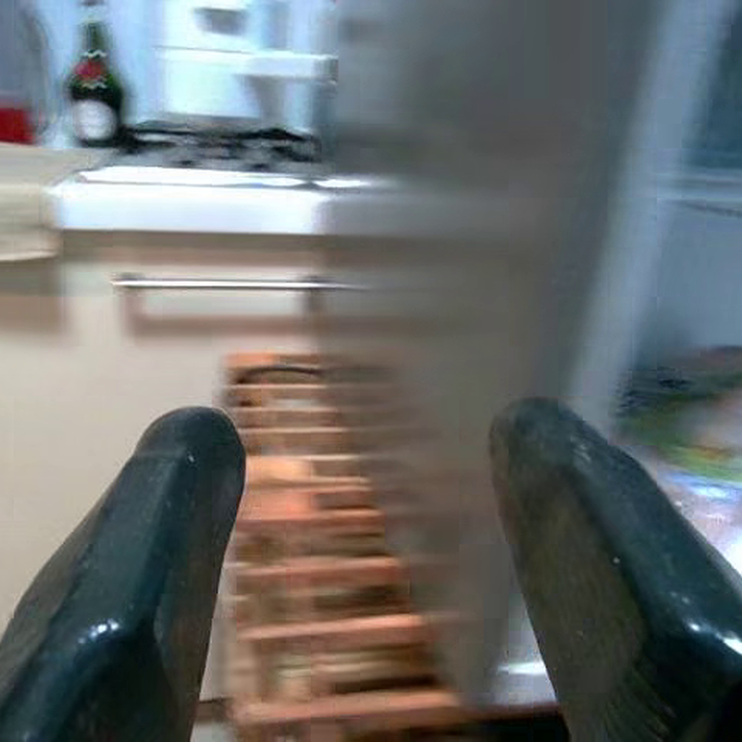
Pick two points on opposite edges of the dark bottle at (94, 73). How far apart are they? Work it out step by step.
True size ≈ 6.8 cm
Edge pixels: (70, 76), (115, 71)
Size in pixels = √((115 − 70)² + (76 − 71)²) = 45 px
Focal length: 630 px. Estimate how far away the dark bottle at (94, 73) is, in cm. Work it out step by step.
Depth = focal length × true size / size in pixels = 630 × 6.8 / 45 = 95.2 cm
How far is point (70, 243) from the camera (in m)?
0.600
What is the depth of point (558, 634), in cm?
7.9
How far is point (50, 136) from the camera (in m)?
0.988
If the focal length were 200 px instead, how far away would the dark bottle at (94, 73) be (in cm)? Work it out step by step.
Depth = focal length × true size / size in pixels = 200 × 6.8 / 45 = 30.2 cm
